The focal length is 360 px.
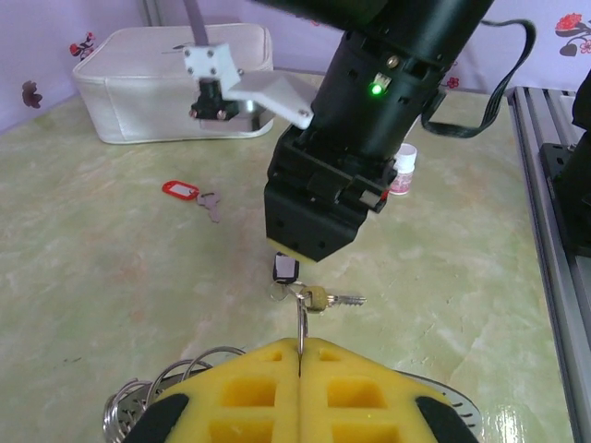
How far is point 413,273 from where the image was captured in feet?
1.048

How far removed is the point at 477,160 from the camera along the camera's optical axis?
17.90 inches

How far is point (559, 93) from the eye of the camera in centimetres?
60.1

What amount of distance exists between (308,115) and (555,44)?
23.67 inches

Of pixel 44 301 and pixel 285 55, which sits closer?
pixel 44 301

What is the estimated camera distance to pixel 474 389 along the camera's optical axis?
0.243 meters

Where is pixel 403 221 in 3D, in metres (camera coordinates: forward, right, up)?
(0.371, 0.110, -0.001)

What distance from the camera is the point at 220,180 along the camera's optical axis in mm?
431

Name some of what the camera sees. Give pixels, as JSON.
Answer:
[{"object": "keyring", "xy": [118, 413]}]

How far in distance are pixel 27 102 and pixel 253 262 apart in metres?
0.515

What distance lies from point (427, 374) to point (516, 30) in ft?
1.944

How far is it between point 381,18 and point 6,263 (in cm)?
37.8

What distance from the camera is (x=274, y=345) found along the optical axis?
8.4 cm

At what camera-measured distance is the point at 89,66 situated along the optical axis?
0.466 metres

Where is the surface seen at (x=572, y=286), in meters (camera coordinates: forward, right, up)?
(0.308, 0.238, -0.056)

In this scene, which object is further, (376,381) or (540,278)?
(540,278)

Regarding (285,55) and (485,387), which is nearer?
(485,387)

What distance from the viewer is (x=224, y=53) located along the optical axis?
7.65 inches
